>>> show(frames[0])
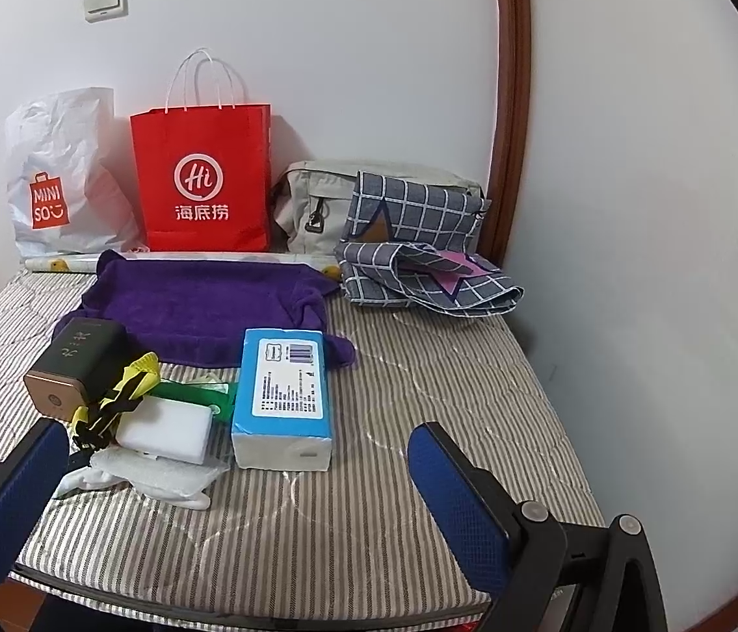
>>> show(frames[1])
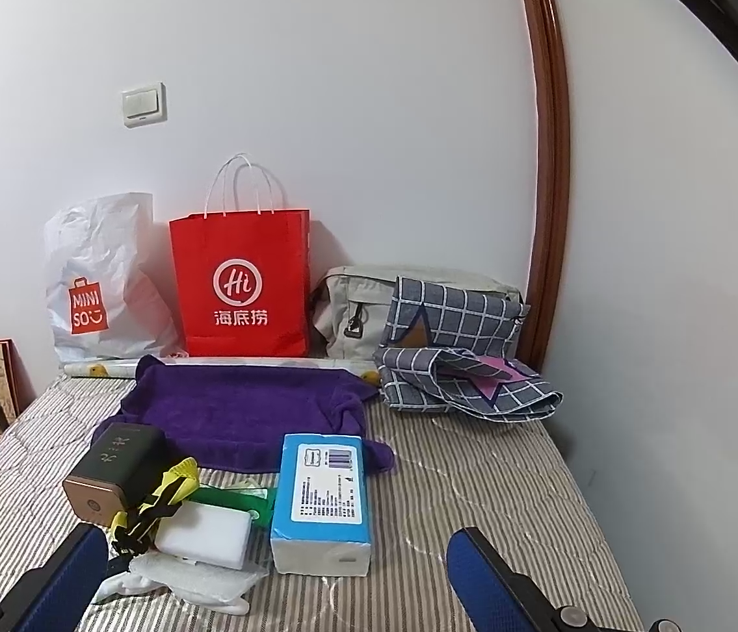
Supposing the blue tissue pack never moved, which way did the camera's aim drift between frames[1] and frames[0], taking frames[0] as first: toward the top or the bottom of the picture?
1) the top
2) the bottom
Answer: 1
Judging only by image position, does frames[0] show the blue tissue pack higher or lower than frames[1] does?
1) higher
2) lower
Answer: 1
